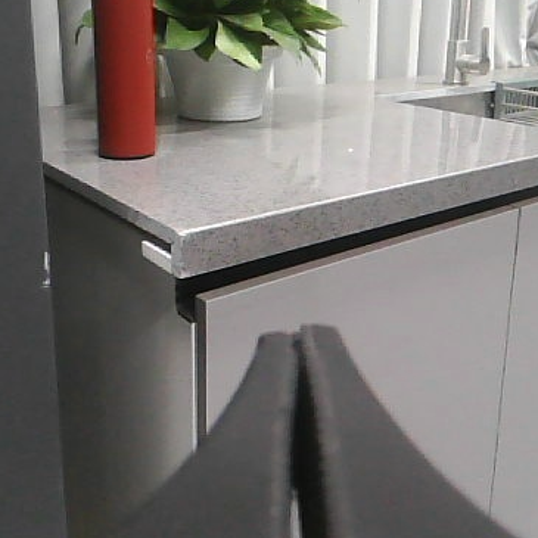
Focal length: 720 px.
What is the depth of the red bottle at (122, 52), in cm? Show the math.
Actual size ≈ 7.1 cm
Endpoints: (95, 54), (155, 51)
Size in the image = √((155 − 95)² + (54 − 51)²) = 60 px
Depth = focal length × actual size / size in the image = 720 × 7.1 / 60 = 85.2 cm
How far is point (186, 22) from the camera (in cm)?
108.5
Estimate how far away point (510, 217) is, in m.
0.96
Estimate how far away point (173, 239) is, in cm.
65.5
